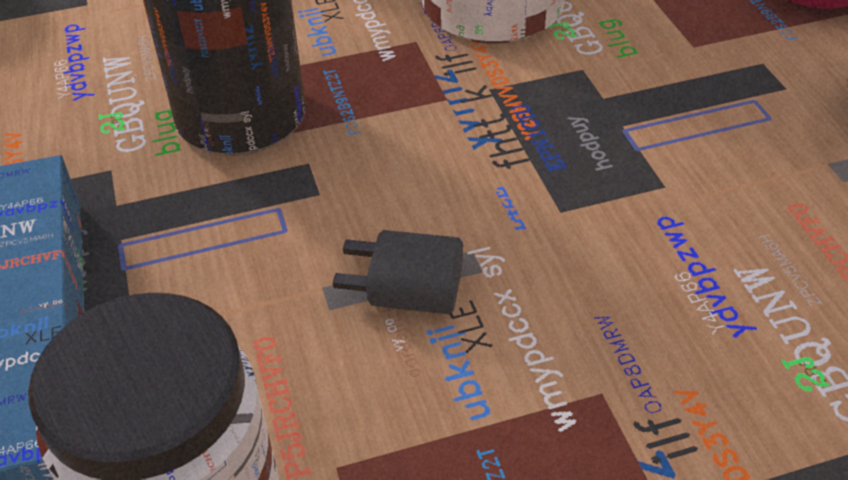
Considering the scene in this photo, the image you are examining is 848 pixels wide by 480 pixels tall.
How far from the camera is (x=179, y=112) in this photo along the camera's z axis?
54.2 centimetres

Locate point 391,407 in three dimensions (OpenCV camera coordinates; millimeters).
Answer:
(-14, 72, 438)

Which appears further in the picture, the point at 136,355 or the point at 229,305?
the point at 229,305

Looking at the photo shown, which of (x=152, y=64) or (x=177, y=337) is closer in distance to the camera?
(x=177, y=337)

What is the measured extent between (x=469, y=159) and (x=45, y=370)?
11.12 inches

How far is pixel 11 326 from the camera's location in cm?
42.7

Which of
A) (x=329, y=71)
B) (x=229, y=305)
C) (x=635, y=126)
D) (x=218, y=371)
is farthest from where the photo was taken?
(x=329, y=71)

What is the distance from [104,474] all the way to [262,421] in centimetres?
5.9

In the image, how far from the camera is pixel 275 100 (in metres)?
0.54

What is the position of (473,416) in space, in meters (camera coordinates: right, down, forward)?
(0.021, 0.076, 0.434)

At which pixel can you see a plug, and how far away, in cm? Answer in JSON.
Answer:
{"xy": [407, 271], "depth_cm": 46.3}

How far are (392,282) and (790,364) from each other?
18.1 centimetres

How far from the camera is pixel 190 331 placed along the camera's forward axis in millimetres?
331

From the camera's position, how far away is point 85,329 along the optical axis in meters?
0.33

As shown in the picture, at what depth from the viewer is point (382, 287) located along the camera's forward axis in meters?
0.46

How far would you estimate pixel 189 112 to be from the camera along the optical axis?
53.5cm

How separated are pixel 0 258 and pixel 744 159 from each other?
0.38 metres

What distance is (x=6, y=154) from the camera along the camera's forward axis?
56.0cm
